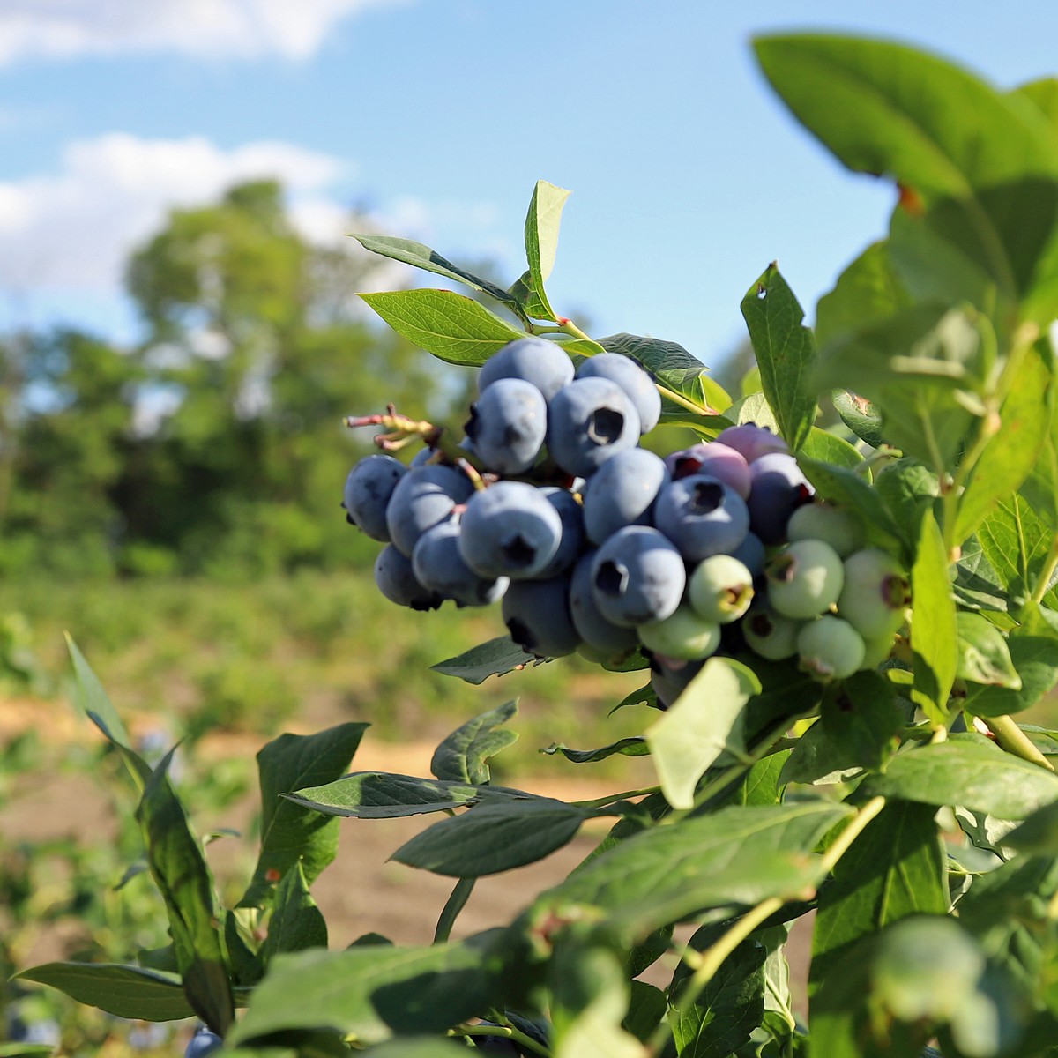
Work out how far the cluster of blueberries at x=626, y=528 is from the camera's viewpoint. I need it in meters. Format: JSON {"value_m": 0.247}
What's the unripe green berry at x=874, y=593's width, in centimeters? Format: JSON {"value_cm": 1.4}
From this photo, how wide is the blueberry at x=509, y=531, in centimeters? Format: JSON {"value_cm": 1.5}
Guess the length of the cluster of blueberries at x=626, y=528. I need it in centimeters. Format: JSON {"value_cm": 8.6}
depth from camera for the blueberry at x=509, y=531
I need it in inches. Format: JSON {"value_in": 9.5}
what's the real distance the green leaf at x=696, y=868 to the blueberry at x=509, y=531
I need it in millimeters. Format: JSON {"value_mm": 55}
